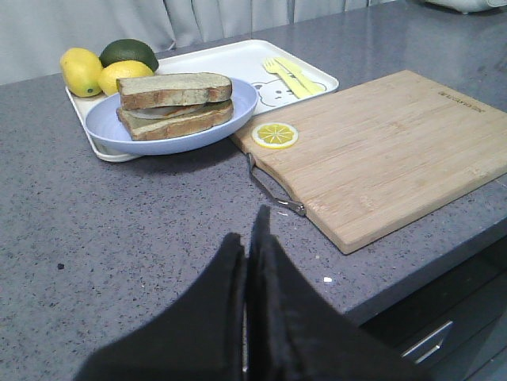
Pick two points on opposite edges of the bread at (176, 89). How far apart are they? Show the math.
Actual span ≈ 13.3 cm
Edges: (120, 94), (231, 85)
Span in pixels = √((231 − 120)² + (94 − 85)²) = 111 px
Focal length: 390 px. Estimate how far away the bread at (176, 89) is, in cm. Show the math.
Distance from the camera = focal length × actual span / span in pixels = 390 × 13.3 / 111 = 46.7 cm
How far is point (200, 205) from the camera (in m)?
0.415
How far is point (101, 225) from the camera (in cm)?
39.4
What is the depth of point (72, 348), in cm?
29.0
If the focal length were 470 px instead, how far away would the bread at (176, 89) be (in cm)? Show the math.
Distance from the camera = focal length × actual span / span in pixels = 470 × 13.3 / 111 = 56.3 cm
